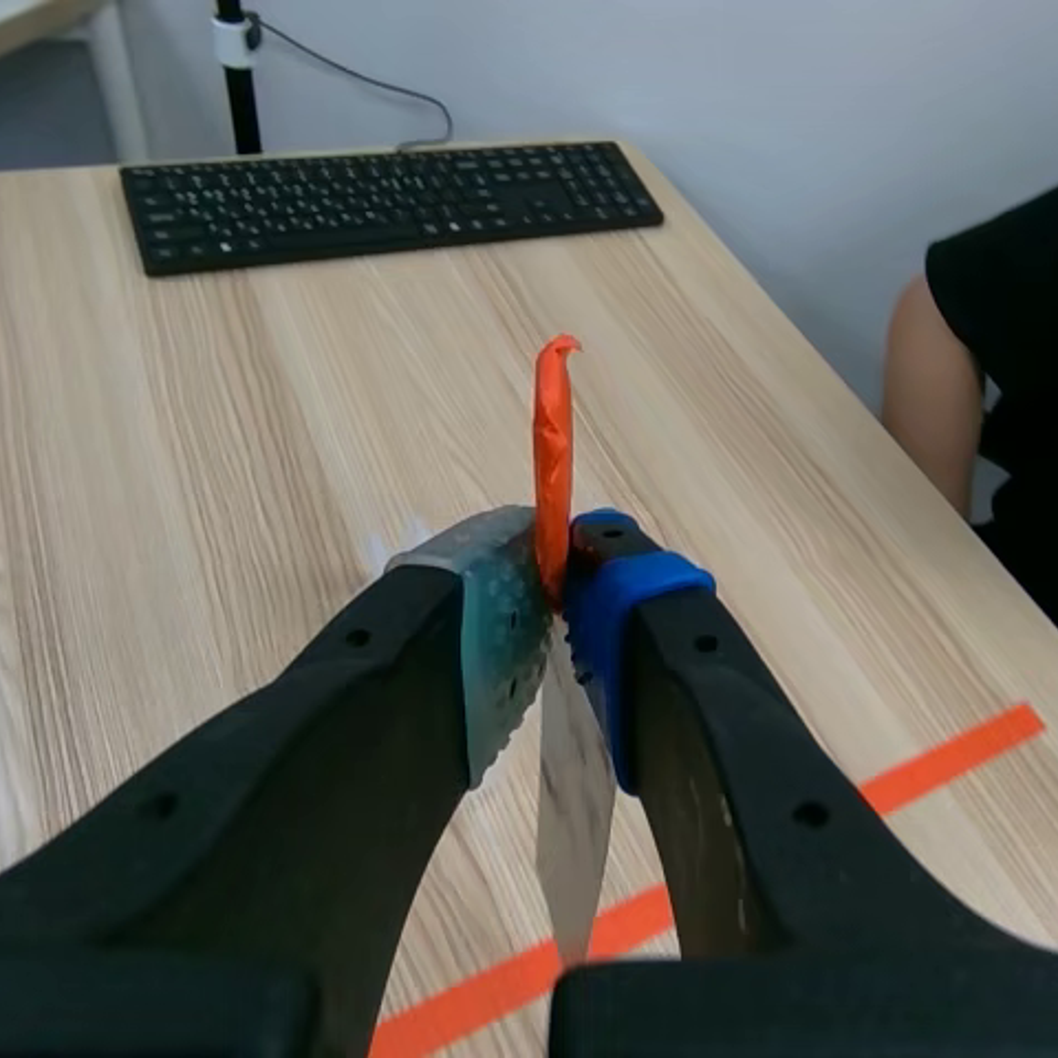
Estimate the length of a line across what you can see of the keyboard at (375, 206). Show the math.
Physical span ≈ 40.5 cm
Opposite edges: (133, 222), (646, 190)
Span in pixels = √((646 - 133)² + (222 - 190)²) = 514 px
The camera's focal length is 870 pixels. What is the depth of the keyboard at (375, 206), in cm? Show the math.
Depth = focal length · physical span / span in pixels = 870 · 40.5 / 514 = 68.6 cm
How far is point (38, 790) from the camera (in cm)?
37.8
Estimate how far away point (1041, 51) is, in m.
0.706
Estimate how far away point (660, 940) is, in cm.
39.4
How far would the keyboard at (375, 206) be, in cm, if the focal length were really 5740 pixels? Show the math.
Depth = focal length · physical span / span in pixels = 5740 · 40.5 / 514 = 452.3 cm
